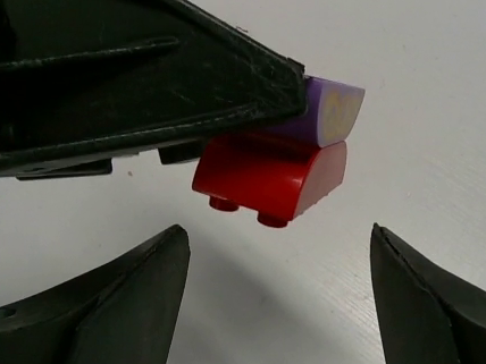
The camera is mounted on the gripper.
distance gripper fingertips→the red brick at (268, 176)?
3.4 centimetres
